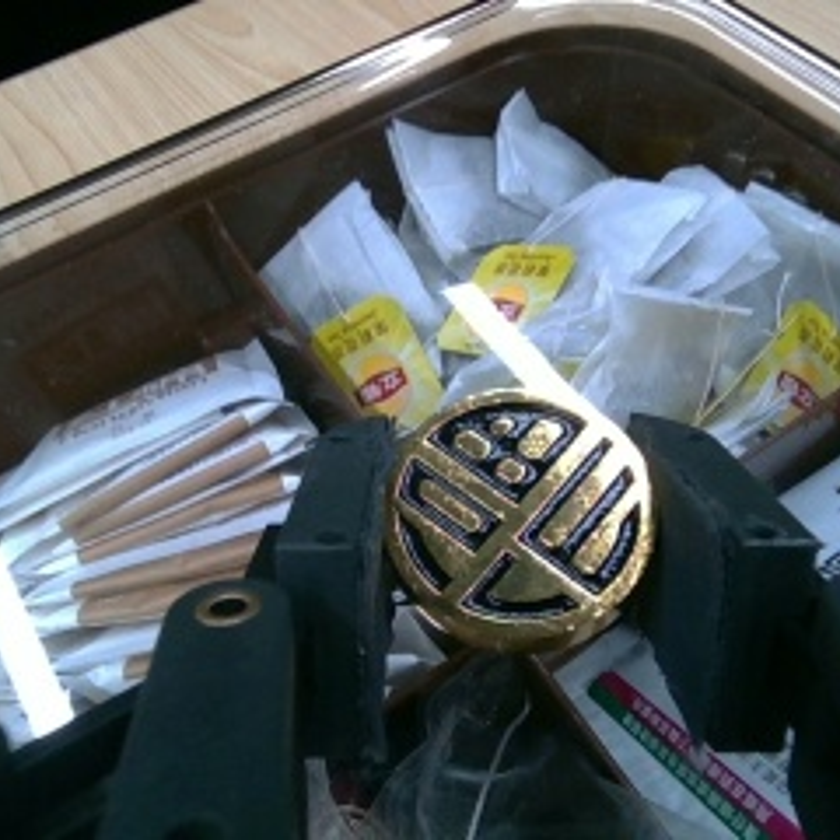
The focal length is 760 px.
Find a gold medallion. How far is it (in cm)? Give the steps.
Position in the image: (519, 512)
Edges: (518, 393), (518, 649)
Span in pixels = 649 − 393 = 256 px
Physical span ≈ 3.0 cm
Distance from the camera = focal length × physical span / span in pixels = 760 × 3.0 / 256 = 8.9 cm
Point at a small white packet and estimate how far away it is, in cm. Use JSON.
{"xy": [474, 218], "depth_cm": 19.3}
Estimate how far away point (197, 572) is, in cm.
14.4
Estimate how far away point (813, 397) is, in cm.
17.7
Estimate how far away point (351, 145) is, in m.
0.19
